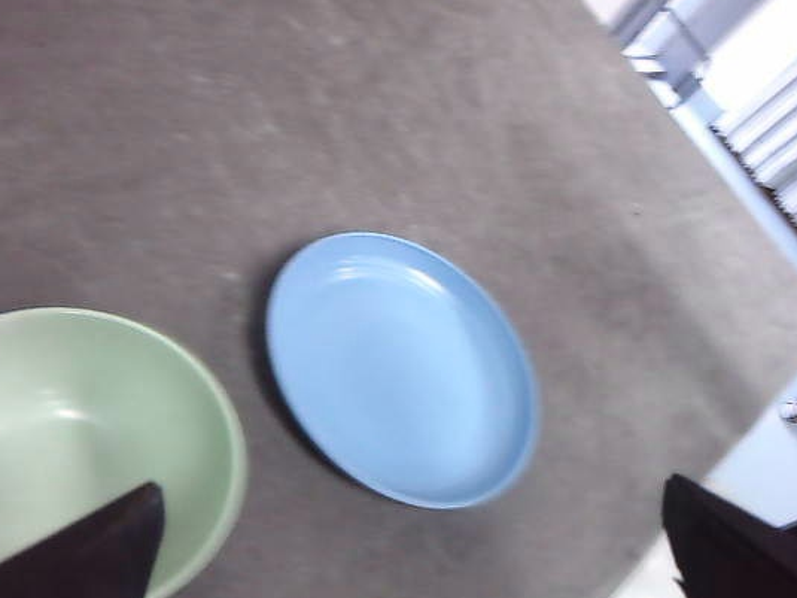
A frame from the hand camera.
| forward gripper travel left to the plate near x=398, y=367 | 13 in |
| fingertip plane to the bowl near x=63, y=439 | 7 in |
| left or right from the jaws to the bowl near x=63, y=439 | left |
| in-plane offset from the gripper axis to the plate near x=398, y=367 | left by 1 in, then down by 4 in |
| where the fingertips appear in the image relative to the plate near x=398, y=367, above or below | below |
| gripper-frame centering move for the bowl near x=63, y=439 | left by 7 in, then down by 4 in |
